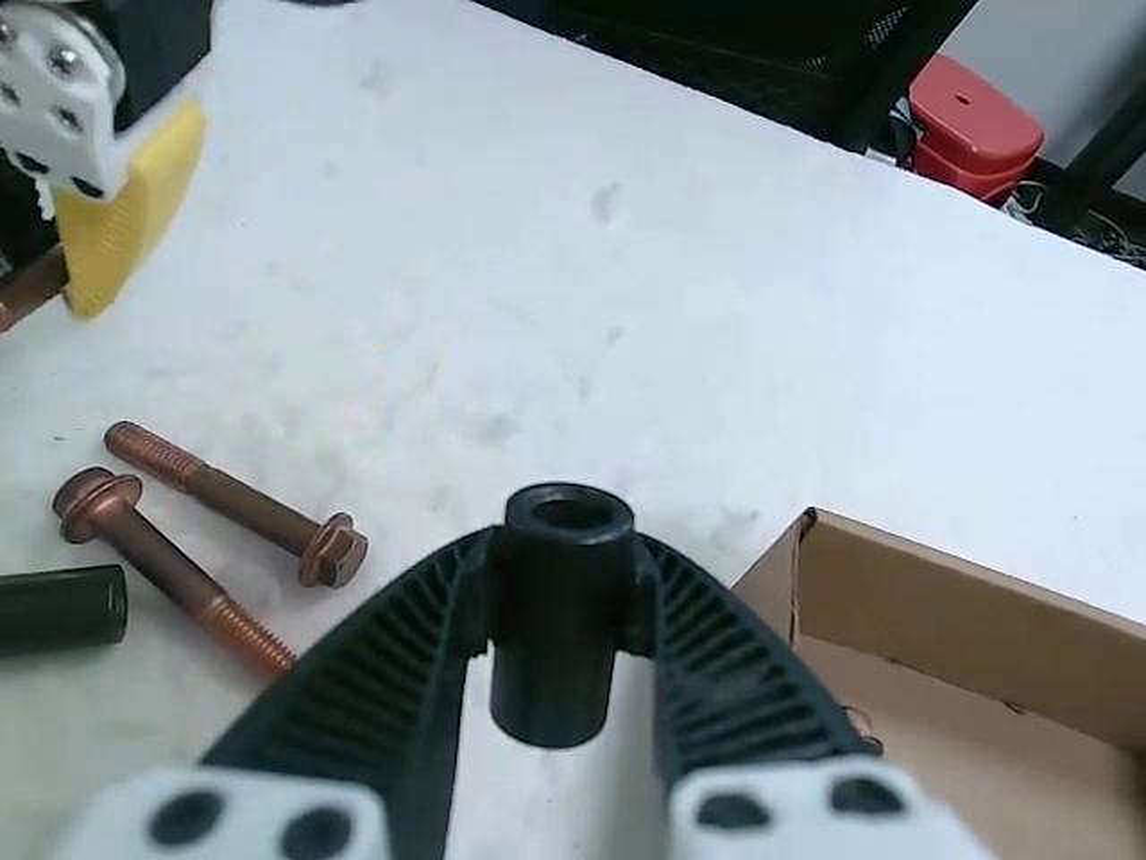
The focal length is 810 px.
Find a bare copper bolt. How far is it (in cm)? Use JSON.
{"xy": [332, 550], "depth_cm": 20.8}
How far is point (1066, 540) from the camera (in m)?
0.323
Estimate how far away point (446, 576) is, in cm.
11.9
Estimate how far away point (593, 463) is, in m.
0.271
